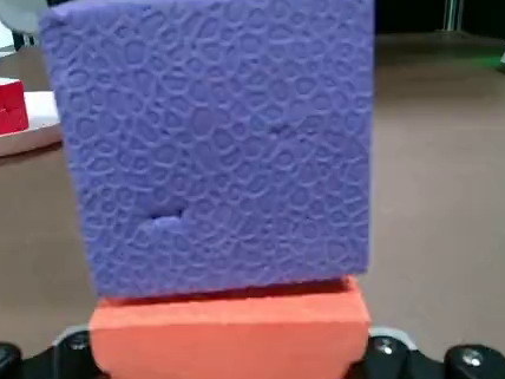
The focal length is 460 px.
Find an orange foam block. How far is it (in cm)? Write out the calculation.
Position in the image: (230, 355)
Endpoints: (108, 373), (364, 347)
Size in the image = √((364 - 108)² + (373 - 347)²) = 257 px
Real size ≈ 5.3 cm
Depth = focal length × real size / size in the image = 460 × 5.3 / 257 = 9.5 cm
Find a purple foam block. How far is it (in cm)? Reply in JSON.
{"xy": [211, 136], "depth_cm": 8.1}
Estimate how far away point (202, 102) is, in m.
0.080
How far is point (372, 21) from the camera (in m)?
0.080
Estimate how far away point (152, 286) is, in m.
0.091
